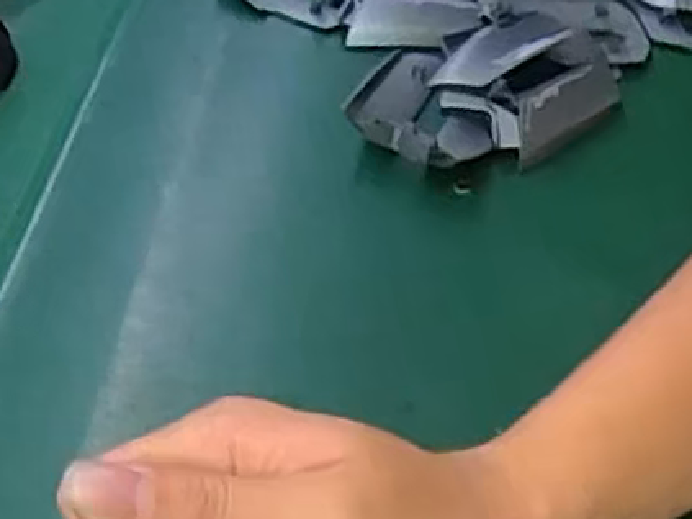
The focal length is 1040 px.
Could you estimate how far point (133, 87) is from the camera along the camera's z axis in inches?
17.72

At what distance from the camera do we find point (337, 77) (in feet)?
1.563

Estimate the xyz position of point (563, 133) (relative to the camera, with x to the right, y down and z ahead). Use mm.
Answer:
(89, -52, 442)

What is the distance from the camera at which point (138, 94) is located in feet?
1.468

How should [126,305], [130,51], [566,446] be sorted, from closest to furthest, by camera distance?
[566,446] → [126,305] → [130,51]

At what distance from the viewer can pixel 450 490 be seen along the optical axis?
0.260 metres

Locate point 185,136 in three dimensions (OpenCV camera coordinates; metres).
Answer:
(-0.068, -0.052, 0.440)

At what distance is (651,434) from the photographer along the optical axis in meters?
0.289

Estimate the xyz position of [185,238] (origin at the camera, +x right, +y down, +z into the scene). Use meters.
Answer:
(-0.063, -0.008, 0.407)

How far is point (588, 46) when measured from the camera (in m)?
0.479

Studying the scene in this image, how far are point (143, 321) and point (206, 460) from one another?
5.39 inches

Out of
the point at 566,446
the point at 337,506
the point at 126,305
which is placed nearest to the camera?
the point at 337,506

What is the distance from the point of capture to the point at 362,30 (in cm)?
49.3

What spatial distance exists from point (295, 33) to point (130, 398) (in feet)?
0.734

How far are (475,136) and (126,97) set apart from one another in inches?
5.88

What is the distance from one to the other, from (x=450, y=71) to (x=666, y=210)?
0.350 ft

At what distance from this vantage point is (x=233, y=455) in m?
0.247

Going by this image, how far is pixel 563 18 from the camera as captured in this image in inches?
19.43

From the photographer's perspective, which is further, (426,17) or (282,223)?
(426,17)

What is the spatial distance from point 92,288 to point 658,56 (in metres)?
0.275

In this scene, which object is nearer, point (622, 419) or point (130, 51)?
point (622, 419)

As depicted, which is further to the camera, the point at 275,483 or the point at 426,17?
the point at 426,17

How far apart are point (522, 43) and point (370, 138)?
3.25 inches
